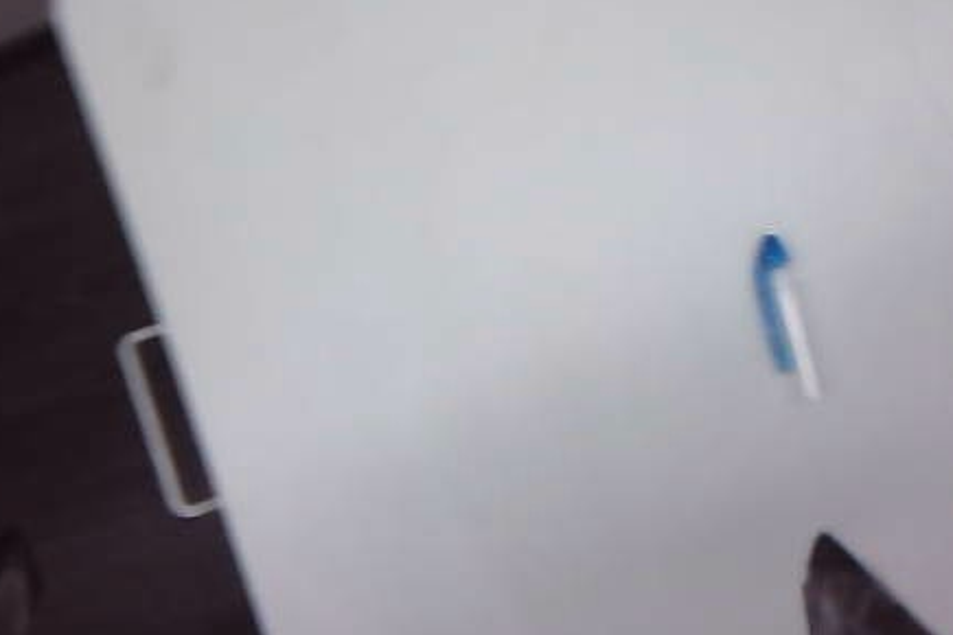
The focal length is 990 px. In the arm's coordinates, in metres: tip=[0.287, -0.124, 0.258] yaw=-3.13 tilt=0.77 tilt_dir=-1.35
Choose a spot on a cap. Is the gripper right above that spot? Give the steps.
Cap: at (783, 314)
Spot straight below the gripper: (634, 463)
Error right in the picture ≈ 0.058 m
Error up in the picture ≈ 0.058 m
Picture right, in the arm's axes = (cos(yaw), sin(yaw)) = (cos(-3.13), sin(-3.13)) = (-1.000, -0.012)
Picture up, in the arm's axes = (-sin(yaw), cos(yaw)) = (0.012, -1.000)
Move = error right × picture right + error up × picture up = 0.058 × (-1.000, -0.012) + 0.058 × (0.012, -1.000) = (-0.057, -0.059) m
New position = tip + move = (0.287, -0.124) + (-0.057, -0.059) = (0.230, -0.183) m
Length of the move = √((-0.057)² + (-0.059)²) = 0.082 m
Lined up (within 0.02 m)? 0.082 ≥ 0.02, so no
